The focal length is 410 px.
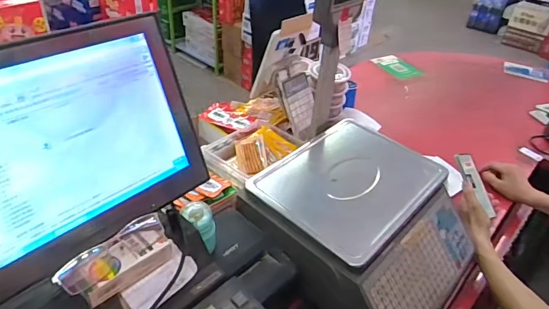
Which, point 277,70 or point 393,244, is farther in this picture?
point 277,70

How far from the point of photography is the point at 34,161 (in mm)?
444

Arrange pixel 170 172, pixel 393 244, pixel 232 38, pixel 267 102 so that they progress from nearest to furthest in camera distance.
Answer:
pixel 170 172, pixel 393 244, pixel 267 102, pixel 232 38

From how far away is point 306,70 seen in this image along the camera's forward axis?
106.1 cm

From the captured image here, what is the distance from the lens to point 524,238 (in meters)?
1.440

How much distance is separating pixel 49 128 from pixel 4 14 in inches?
53.50

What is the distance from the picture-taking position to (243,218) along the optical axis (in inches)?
30.28

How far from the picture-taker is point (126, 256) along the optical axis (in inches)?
19.06

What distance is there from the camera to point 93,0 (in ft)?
6.505

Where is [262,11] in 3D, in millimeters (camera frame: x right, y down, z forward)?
(-59, -703, 1996)

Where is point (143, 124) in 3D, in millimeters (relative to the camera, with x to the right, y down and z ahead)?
(-167, -38, 528)

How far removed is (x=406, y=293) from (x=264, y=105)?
622 millimetres

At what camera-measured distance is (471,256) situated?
80.2 cm

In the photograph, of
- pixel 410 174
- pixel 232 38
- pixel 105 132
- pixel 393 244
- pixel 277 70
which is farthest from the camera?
pixel 232 38

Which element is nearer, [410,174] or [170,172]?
[170,172]

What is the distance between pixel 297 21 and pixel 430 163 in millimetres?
408

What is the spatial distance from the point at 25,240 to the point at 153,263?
0.137 metres

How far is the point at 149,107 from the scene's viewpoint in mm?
531

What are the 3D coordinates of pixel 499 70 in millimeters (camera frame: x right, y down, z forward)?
(915, -341, 1645)

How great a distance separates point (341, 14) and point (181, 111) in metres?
0.377

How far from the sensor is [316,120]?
92.9 centimetres

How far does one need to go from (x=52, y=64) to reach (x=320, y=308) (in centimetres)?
55.7
